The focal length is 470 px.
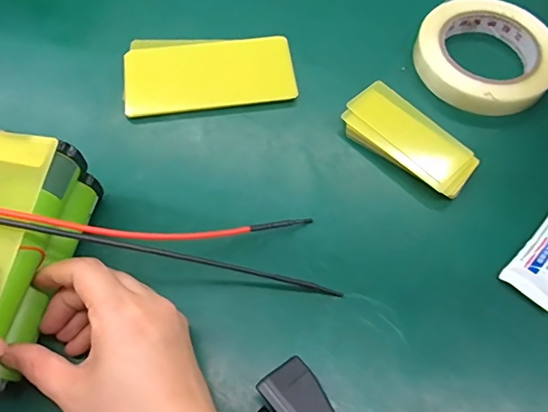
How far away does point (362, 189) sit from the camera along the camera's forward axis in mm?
359

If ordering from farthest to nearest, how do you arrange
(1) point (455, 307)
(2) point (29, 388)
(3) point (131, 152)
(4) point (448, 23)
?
1. (4) point (448, 23)
2. (3) point (131, 152)
3. (1) point (455, 307)
4. (2) point (29, 388)

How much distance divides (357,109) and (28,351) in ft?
0.917

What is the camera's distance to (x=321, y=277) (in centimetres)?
32.7

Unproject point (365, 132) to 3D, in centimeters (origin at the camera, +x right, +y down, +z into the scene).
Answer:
(7.2, -5.7, 36.8)

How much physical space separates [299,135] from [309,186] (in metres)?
0.047

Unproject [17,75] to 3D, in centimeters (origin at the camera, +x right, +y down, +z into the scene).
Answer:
(-22.4, -11.4, 41.2)

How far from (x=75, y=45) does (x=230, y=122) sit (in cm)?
16.7

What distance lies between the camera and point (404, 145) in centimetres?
36.1

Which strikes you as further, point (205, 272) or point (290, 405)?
point (205, 272)

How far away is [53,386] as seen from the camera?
9.67 inches

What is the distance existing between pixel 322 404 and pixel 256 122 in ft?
0.725

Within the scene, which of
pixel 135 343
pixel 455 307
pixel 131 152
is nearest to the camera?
pixel 135 343

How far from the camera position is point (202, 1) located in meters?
0.441

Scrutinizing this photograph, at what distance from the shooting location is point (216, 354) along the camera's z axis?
302 mm

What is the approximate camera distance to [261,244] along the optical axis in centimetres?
33.2

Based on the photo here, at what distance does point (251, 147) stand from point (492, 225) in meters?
0.188

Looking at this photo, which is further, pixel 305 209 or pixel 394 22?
pixel 394 22

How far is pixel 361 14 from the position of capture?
1.441ft

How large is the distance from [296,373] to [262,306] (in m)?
0.059

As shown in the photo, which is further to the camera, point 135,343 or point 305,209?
point 305,209

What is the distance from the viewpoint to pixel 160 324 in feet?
0.796

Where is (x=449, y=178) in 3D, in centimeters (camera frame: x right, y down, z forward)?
(13.0, -2.0, 34.7)
